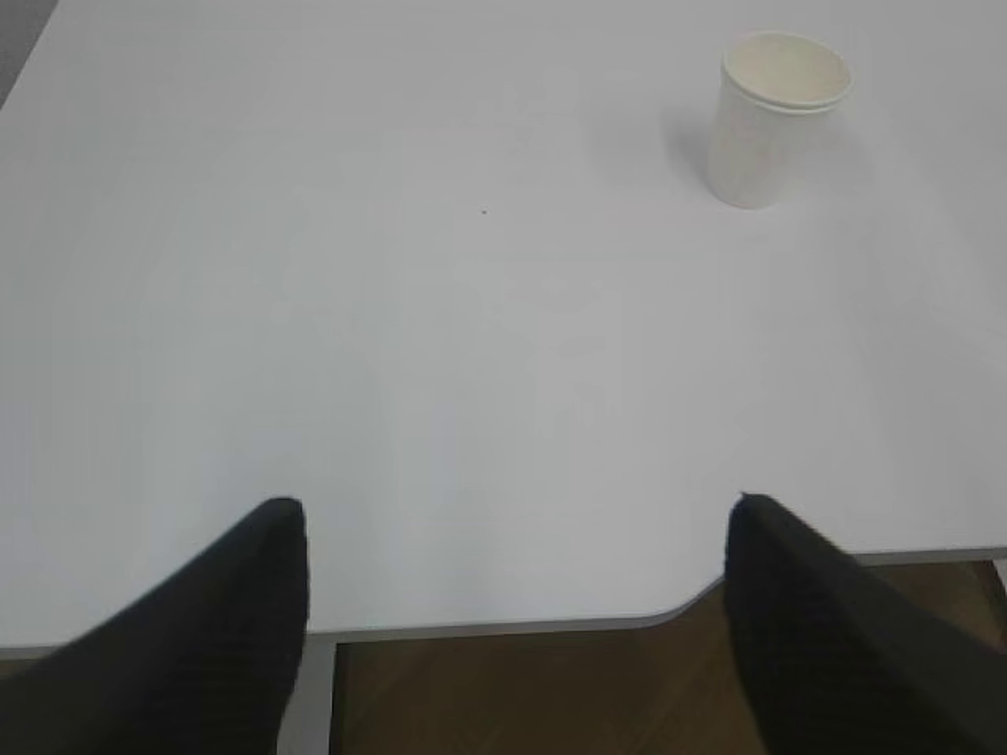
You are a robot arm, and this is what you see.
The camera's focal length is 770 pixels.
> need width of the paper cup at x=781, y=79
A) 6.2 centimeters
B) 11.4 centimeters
A
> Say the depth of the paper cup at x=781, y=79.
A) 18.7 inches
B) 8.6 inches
A
